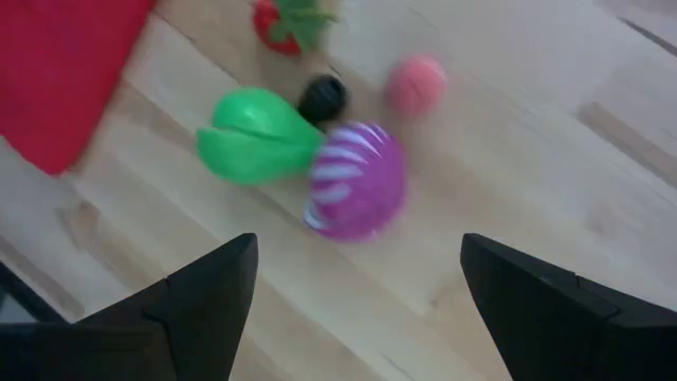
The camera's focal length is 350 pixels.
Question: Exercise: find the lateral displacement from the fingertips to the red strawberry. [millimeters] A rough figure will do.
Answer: left by 35

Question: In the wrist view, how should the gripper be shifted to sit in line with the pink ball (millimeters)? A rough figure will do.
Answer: right by 25 / up by 46

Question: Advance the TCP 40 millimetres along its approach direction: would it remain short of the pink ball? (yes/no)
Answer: Yes

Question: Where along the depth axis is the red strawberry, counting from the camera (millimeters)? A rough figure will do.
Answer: 165

